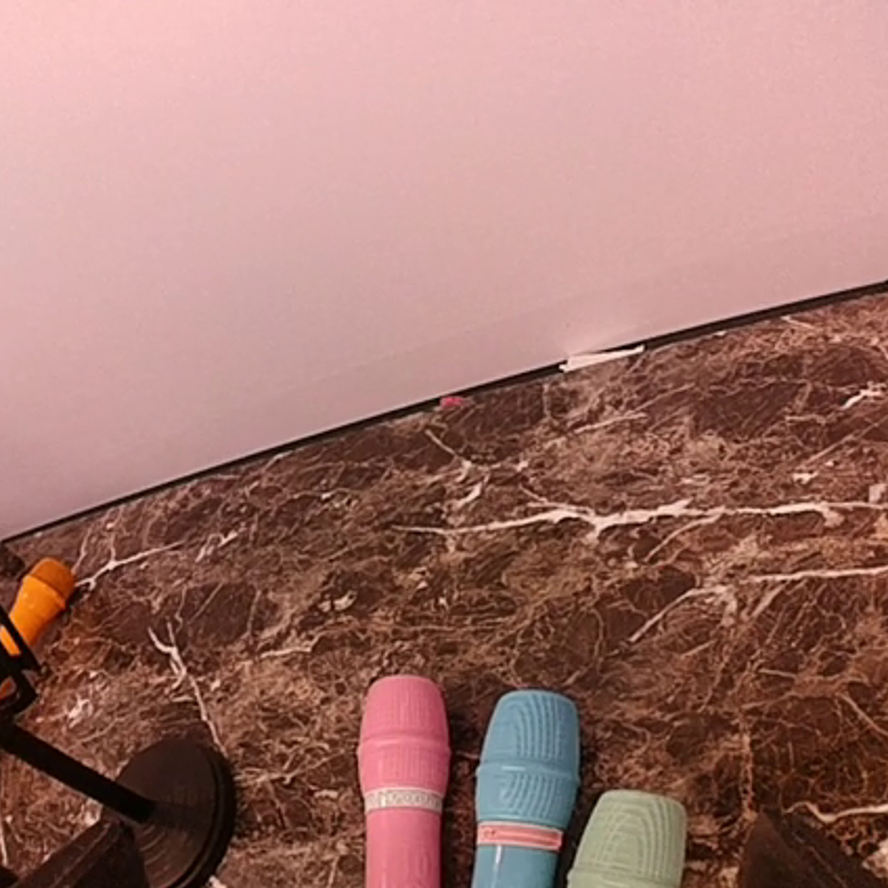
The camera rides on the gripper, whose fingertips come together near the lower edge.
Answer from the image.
By how much should the gripper move forward to bring its tips level with the pink microphone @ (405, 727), in cm?
Answer: 18.5
How far sideways must you move the gripper to be aligned with the pink microphone, in cm?
Answer: left: 1.9
